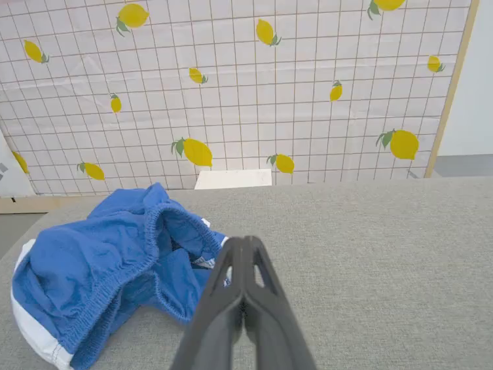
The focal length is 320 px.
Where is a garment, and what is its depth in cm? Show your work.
Position in the image: (111, 262)
Opposite edges: (20, 328), (208, 225)
Size in the image = sqrt((208 - 20)^2 + (328 - 225)^2) = 214 px
Real size: about 16.1 cm
Distance = focal length * real size / size in the image = 320 * 16.1 / 214 = 24.1 cm
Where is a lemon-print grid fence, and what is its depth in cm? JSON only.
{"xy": [164, 79], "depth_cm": 84.2}
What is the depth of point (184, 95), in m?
0.864
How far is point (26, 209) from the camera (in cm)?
114.2
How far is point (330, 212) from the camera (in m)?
0.385
